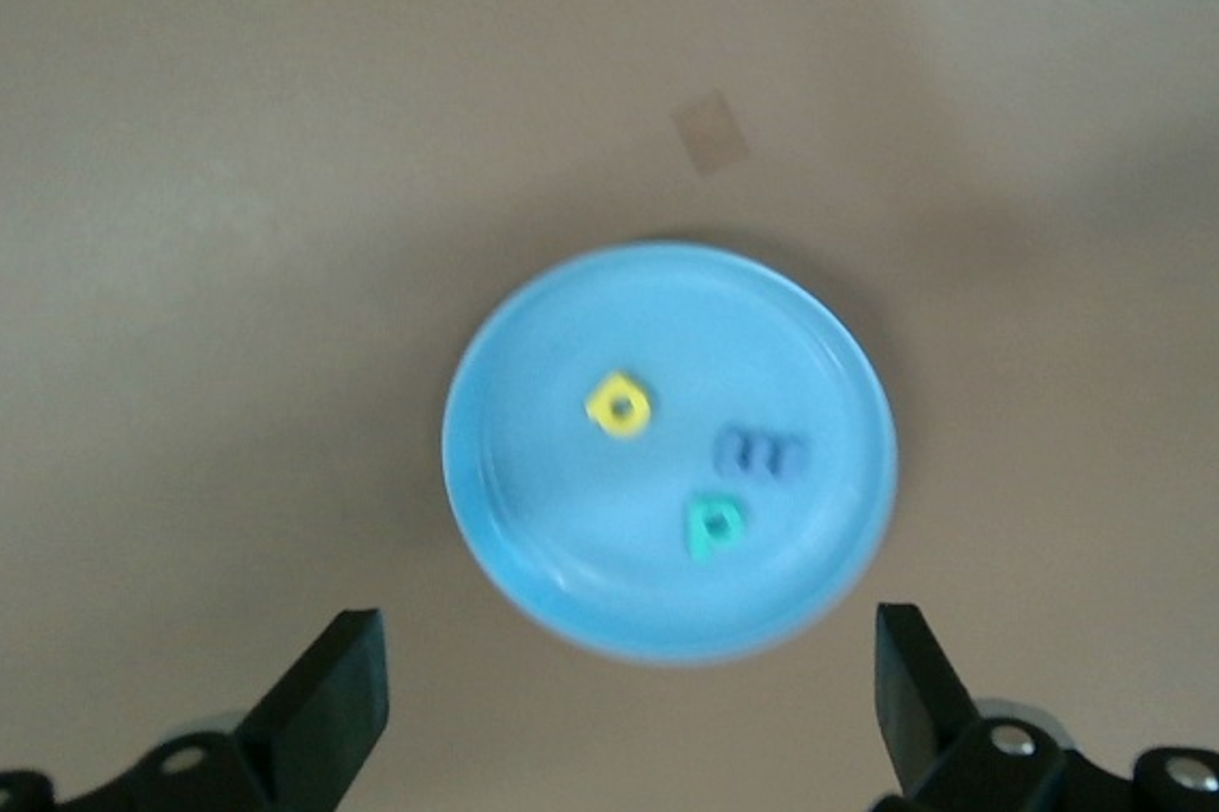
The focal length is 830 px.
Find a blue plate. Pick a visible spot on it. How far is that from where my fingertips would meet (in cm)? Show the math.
Where the fingertips would meet: pixel (634, 621), depth: about 16.4 cm
Blue plate: pixel (668, 428), depth: about 37.9 cm
Ahead = object depth - fingertip depth = 37.9 - 16.4 = 21.5 cm
Right of the fingertips: about 0.2 cm
Down from the fingertips: about -0.7 cm
Total distance = sqrt(ahead^2 + right^2 + down^2) = sqrt(21.5^2 + 0.2^2 + (-0.7)^2) = 21.5 cm
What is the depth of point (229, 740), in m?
0.11
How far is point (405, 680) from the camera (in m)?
0.42
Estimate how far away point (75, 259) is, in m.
0.37
